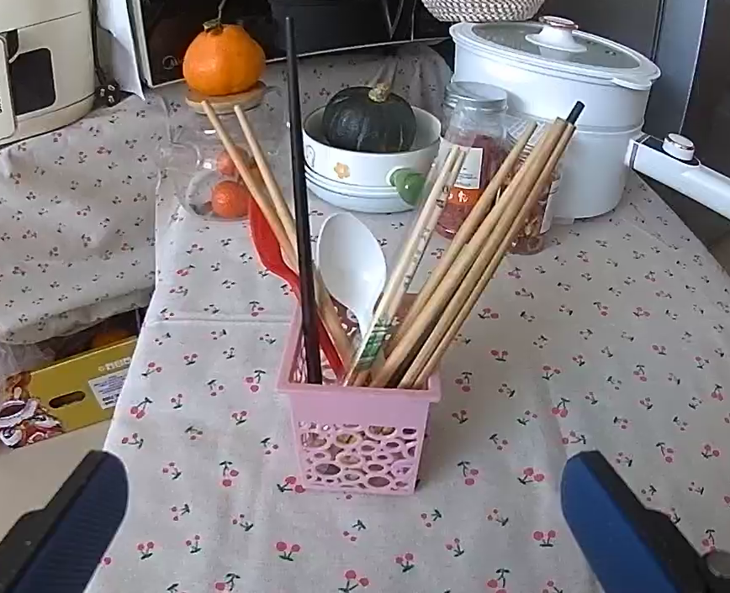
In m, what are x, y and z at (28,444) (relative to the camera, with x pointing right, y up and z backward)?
(-0.506, -0.222, -0.637)

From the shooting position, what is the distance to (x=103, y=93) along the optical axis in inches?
22.60

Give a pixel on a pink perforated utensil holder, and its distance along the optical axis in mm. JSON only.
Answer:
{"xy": [362, 433], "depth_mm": 260}

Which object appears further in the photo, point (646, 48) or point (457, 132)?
point (646, 48)

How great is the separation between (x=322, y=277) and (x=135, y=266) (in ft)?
1.53

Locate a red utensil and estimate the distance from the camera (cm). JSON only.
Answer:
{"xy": [273, 249], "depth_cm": 26.8}

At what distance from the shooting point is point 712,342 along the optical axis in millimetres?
396

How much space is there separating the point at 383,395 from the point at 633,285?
0.34 metres

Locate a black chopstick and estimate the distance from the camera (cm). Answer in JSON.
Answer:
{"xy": [300, 202], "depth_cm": 23.7}

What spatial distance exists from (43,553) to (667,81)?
2.638ft

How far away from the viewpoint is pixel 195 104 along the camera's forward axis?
45.9cm

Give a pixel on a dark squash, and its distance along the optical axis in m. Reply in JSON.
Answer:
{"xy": [372, 144], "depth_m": 0.501}

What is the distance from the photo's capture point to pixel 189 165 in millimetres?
474

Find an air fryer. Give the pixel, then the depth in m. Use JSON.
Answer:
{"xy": [4, 26], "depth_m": 0.414}

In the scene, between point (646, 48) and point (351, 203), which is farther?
point (646, 48)

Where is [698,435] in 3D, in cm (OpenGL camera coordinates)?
(25.2, -10.2, -32.0)

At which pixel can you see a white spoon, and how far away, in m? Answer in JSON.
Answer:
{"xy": [357, 270], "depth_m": 0.276}

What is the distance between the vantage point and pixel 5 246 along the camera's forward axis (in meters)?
0.52

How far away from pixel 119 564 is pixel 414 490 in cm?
18.4

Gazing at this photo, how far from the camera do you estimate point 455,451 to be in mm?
321

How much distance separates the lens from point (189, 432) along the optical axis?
1.068 feet

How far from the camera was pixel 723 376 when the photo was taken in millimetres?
364

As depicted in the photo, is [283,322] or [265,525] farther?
[283,322]
